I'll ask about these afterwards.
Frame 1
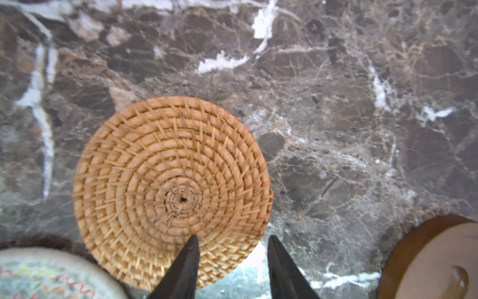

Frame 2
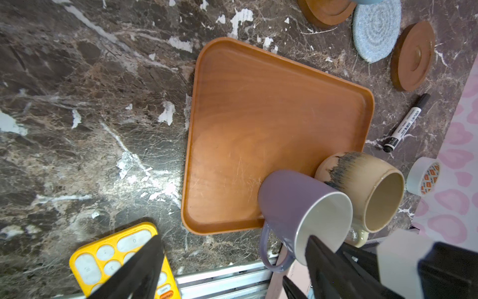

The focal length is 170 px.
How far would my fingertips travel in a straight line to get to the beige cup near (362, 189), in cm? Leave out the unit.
19.2
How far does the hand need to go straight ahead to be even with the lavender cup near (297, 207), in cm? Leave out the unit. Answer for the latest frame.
7.0
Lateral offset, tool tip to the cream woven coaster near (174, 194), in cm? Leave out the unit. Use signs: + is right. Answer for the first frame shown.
-3.2
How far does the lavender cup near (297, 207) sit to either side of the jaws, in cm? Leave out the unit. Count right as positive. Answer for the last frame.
6.8
